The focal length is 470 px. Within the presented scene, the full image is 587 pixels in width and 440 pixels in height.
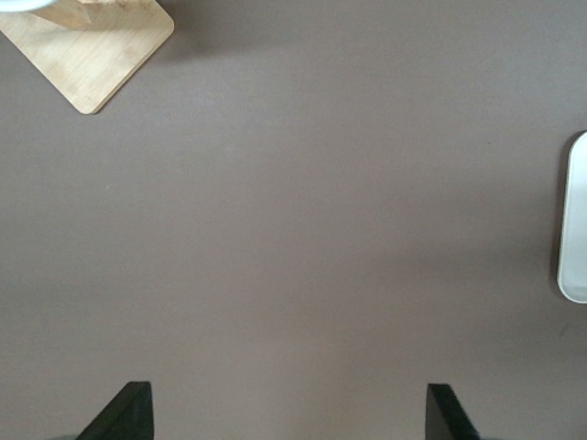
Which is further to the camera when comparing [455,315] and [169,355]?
[169,355]

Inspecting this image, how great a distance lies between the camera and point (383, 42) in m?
0.551

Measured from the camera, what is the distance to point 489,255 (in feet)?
1.920

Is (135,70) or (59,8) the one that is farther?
(135,70)

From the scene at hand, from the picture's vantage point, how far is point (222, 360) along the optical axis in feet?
2.098

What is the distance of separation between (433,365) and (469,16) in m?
0.444

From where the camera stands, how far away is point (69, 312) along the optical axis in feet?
2.116

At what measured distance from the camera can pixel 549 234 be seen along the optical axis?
0.574 meters

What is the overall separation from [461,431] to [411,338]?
52.1 cm

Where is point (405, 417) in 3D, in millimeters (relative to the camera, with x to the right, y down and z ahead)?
(156, 277, 633)

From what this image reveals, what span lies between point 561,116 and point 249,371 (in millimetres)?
519

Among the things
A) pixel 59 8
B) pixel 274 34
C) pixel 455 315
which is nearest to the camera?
pixel 59 8

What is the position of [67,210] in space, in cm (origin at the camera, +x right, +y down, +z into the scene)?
(-29.3, -1.2, 62.0)

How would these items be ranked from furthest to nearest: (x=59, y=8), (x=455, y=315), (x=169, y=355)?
(x=169, y=355)
(x=455, y=315)
(x=59, y=8)

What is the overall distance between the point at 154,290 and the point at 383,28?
442mm

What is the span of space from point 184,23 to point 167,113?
10.8cm

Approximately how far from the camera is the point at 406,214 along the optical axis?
1.918 feet

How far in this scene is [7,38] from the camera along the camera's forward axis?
58.8cm

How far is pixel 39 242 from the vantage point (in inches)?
24.84

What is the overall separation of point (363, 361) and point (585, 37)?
0.486 m

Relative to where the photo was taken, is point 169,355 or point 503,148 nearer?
point 503,148

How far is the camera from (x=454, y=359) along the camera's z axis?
61.3cm

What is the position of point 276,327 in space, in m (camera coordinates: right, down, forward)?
(-0.022, 0.146, 0.625)
